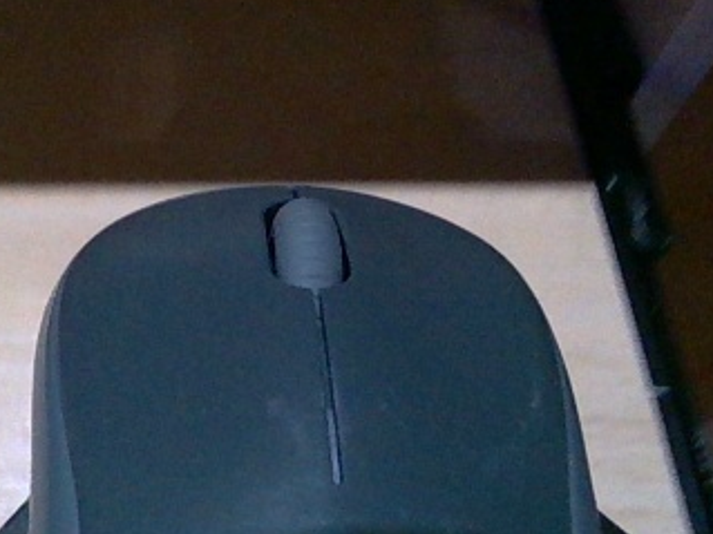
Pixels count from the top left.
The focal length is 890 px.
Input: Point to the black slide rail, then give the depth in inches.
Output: (649, 284), 7.3 inches
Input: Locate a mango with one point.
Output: This photo doesn't show any mango.
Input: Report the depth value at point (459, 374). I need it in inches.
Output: 3.5 inches
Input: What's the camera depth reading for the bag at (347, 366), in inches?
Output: I can't spot any bag.
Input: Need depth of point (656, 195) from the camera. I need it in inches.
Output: 7.7 inches
